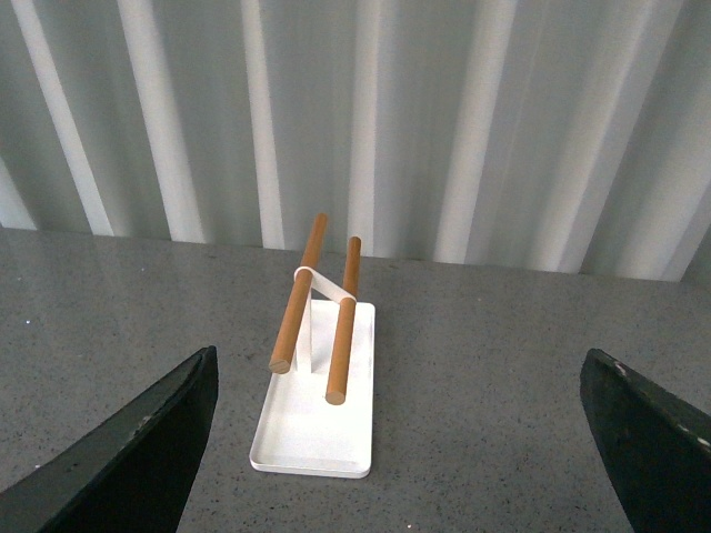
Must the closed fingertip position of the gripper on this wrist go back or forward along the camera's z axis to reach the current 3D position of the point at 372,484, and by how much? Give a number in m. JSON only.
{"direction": "forward", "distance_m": 0.278}

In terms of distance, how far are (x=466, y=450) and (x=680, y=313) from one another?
1.394 ft

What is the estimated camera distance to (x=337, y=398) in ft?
1.059

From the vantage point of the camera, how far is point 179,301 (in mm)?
593

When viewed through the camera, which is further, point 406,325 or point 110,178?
point 110,178

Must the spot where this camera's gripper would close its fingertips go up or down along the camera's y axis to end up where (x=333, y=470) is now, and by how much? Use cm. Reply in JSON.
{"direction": "down", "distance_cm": 15.0}

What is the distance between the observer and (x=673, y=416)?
0.247ft

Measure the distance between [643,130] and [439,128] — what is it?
0.904ft

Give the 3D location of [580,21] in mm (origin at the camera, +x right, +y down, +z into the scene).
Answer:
(273, -305, 532)

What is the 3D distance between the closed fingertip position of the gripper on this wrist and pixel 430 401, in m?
0.383

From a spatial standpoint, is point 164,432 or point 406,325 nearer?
point 164,432

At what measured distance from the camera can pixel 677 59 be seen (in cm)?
54.7

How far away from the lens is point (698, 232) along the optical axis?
0.653 meters

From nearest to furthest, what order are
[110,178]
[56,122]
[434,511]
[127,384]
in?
[434,511] < [127,384] < [56,122] < [110,178]

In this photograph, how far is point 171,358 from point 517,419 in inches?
14.92

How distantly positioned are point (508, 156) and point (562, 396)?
33.5 cm

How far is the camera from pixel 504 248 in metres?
0.723

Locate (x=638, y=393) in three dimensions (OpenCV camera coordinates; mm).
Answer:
(53, 22, 82)

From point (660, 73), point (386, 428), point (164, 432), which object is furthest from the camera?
point (660, 73)

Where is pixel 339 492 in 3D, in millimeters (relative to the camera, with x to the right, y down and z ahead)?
(-13, 185, 372)

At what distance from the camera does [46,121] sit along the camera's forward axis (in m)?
0.654

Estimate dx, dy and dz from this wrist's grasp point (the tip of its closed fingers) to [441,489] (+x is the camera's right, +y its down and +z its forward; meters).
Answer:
(0.065, 0.163, 0.275)

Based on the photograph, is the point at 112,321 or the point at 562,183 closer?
the point at 112,321

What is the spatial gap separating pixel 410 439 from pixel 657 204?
1.703 feet

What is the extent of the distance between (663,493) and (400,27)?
1.854ft

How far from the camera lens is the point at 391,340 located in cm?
54.3

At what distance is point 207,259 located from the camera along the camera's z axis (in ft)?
2.274
